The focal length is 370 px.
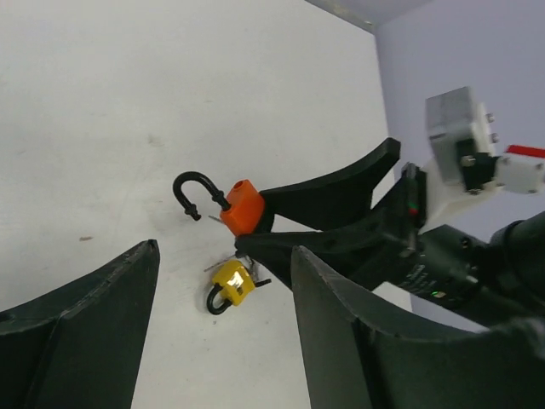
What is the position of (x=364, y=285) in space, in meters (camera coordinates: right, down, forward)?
(0.060, 0.053, 0.249)

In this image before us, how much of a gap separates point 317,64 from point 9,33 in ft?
1.617

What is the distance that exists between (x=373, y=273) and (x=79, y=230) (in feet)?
0.847

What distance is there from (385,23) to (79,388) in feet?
3.263

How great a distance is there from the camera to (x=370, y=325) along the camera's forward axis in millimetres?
73

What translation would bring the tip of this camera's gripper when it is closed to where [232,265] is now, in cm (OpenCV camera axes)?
(-2.9, 5.4, 28.9)

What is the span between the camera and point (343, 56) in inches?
29.38

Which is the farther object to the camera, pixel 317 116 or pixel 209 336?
pixel 317 116

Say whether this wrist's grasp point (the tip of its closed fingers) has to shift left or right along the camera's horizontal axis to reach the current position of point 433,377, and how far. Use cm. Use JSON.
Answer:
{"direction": "right", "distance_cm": 4.1}

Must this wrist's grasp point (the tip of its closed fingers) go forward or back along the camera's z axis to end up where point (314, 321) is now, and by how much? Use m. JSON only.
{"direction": "back", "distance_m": 0.044}

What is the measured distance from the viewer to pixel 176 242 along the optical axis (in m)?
0.406

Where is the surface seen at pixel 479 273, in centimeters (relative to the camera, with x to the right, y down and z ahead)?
(13.6, 4.6, 25.8)

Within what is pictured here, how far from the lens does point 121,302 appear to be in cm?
10.1

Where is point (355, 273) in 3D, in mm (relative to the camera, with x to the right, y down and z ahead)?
(51, 44, 237)

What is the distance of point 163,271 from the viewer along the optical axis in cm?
38.9

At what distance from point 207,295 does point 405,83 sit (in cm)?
70.9

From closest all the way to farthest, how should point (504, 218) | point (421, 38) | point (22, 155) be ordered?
1. point (22, 155)
2. point (504, 218)
3. point (421, 38)

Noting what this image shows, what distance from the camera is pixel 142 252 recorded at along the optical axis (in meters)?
0.125

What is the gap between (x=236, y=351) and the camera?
1.499 feet

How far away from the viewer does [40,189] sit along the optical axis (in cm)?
30.3

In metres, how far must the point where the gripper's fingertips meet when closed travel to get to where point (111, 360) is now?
0.063

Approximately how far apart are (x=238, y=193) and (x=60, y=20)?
0.242m

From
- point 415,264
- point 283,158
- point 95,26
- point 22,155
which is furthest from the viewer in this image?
point 283,158

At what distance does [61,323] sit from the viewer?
0.222 ft

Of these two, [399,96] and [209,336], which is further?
[399,96]

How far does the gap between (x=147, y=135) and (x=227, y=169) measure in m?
0.120

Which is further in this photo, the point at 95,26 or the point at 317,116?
the point at 317,116
